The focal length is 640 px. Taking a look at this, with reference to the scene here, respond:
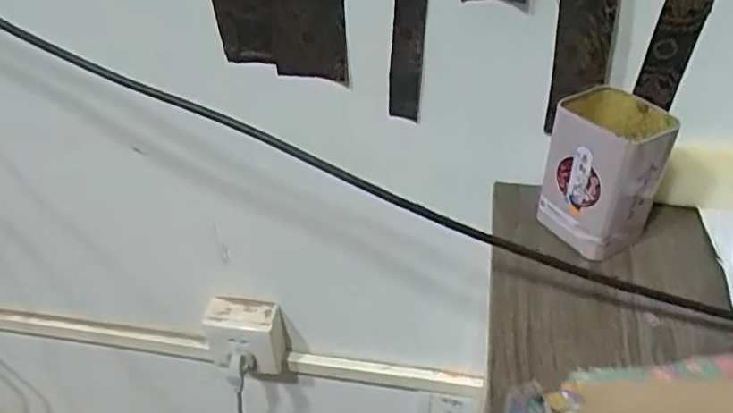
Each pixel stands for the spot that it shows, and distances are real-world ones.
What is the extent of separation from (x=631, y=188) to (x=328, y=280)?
34.5 centimetres

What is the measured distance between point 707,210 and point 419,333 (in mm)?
338

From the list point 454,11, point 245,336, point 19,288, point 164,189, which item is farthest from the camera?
point 19,288

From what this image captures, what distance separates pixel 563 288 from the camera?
0.49 m

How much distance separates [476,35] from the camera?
0.50m

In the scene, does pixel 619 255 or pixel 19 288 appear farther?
pixel 19 288

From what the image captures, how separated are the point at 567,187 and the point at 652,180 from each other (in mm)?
60

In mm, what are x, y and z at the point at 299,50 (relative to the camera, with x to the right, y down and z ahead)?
(-53, -123, 503)

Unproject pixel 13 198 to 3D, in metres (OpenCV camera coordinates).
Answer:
(-0.386, -0.009, 0.698)

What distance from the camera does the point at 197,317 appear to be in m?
0.76

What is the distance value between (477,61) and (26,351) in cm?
75.5

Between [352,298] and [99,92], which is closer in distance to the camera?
[99,92]

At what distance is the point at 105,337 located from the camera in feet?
2.65

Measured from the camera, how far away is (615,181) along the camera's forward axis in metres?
0.45

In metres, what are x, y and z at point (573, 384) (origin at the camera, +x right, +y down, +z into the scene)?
(0.079, 0.068, 0.243)

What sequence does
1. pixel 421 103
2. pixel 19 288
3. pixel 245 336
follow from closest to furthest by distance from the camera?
pixel 421 103 < pixel 245 336 < pixel 19 288

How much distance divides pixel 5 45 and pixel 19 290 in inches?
13.93

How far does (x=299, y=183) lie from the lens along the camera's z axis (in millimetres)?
574

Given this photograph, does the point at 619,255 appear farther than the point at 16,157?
No

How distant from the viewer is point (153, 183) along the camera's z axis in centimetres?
63.8

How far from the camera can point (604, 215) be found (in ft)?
1.55

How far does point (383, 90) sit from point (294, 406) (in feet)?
1.66

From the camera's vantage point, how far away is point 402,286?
69.1 cm
